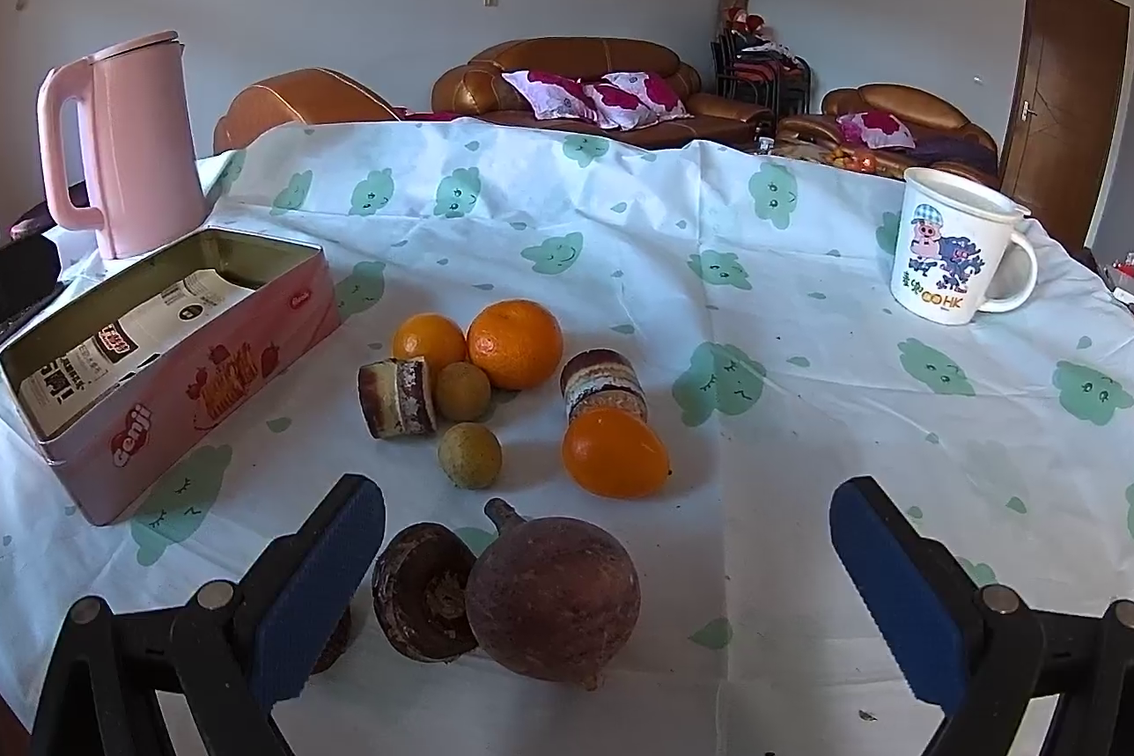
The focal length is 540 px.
If each were laid down on its own shelf, which would need the longer shelf, the small yellow fruit @ column 468, row 451 or the cartoon mug @ column 958, row 229?
Answer:
the cartoon mug
In a horizontally flipped copy of this photo, which side would the cartoon mug @ column 958, row 229 be on compared with the small yellow fruit @ column 468, row 451, right or left?
Answer:
left
Would it be a mistake to say the small yellow fruit @ column 468, row 451 is smaller than the cartoon mug @ column 958, row 229?
Answer:
no
Picture a shutter sliding up over the image from the bottom. Which gets covered first: the cartoon mug @ column 958, row 229 or the small yellow fruit @ column 468, row 451?
Answer:
the small yellow fruit
To tow the pink tin box @ column 229, row 351 closer to the centre of the photo, which side of it should the rope be tied to, right or left?
Answer:
right
If the camera pans steadily, which direction, right or left, keeps the pink tin box @ column 229, row 351 in view the longest?
Answer:
left
